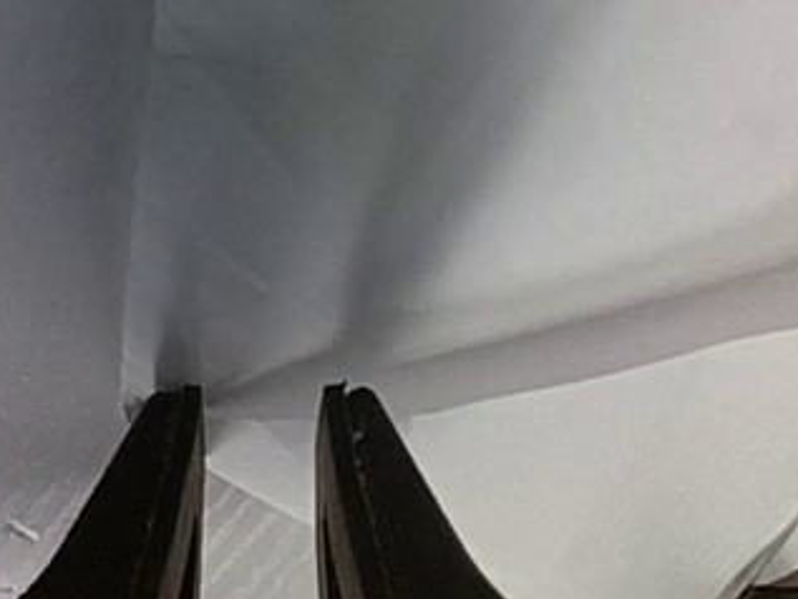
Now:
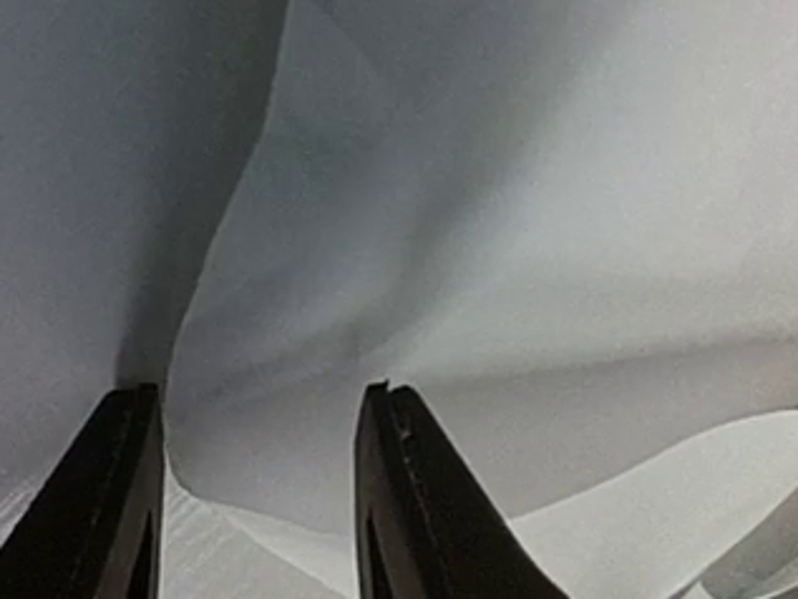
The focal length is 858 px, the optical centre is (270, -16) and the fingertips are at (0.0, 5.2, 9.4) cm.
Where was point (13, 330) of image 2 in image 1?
out of view
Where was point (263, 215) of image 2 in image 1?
[183, 141]
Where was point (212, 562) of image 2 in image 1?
[236, 533]
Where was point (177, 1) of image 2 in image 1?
out of view
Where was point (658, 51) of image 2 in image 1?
out of view
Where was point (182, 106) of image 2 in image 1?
[85, 35]
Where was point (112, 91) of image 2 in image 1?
[11, 27]
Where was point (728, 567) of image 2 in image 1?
out of view
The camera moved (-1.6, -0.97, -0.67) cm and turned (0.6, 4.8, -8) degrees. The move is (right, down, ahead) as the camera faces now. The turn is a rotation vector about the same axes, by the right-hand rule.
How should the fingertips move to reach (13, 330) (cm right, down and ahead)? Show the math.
In image 1: out of view, so can't triangulate
Estimated depth ≈ 8.7 cm
Right of the camera ≈ -2.8 cm
Down from the camera ≈ 3.8 cm
Offset = (right, down, depth) - fingertips = (-2.8, 3.8, 8.7) - (0.0, 5.2, 9.4) = (-2.8, -1.4, -0.7) cm
If I closed now, would that point be between the fingertips? maybe
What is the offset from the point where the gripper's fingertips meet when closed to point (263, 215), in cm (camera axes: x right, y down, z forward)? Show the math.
In image 1: (183, 141)
Lens distortion: small
Without the rotation = (183, 141) rotated by (-0.6, -4.8, 8) degrees = (87, 134)
Shift in x = 87 - 263 = -176 px
Pixels from centre = 87 - 270 = -183 px
Depth = (focal length × move right - pixels from centre × move ahead) / shift = (858 × (-1.6) - (-183) × (-0.67)) / (-176) = (-1372.8 - 122.61) / (-176) = -1495.41 / (-176) = 8.5 cm
Right of the camera = (x - centre x) × depth / focal length = (263 - 270) × 8.5 / 858 = -0.1 cm
Down from the camera = (y - centre y) × depth / focal length = (215 - (-16)) × 8.5 / 858 = 2.3 cm
Offset = (right, down, depth) - fingertips = (-0.1, 2.3, 8.5) - (0.0, 5.2, 9.4) = (-0.1, -2.9, -0.9) cm
If I closed now, would that point be between the fingertips? no
